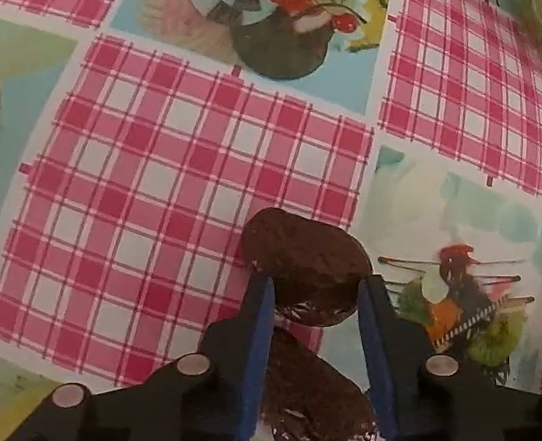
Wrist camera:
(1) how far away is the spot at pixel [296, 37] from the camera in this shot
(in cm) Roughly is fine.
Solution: The spot at pixel [296, 37] sits about 16 centimetres away.
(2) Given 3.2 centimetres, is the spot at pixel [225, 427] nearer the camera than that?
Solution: no
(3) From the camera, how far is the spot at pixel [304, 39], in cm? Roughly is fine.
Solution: It's 17 centimetres away.
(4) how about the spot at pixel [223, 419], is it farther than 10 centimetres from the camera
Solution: no
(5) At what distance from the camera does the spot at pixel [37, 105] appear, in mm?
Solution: Estimated at 140 millimetres.
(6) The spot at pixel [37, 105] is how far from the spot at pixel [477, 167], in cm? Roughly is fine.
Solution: It comes to 19 centimetres.
